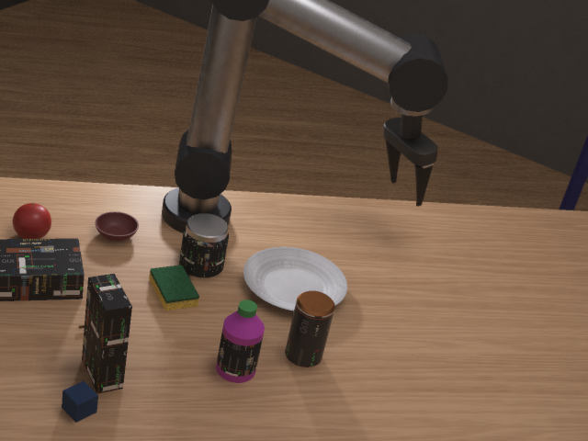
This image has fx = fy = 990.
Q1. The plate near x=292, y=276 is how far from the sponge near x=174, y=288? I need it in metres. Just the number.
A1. 0.25

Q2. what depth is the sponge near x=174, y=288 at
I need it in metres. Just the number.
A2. 1.78

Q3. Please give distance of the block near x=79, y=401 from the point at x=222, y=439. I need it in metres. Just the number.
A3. 0.23

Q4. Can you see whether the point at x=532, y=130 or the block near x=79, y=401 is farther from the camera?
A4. point at x=532, y=130

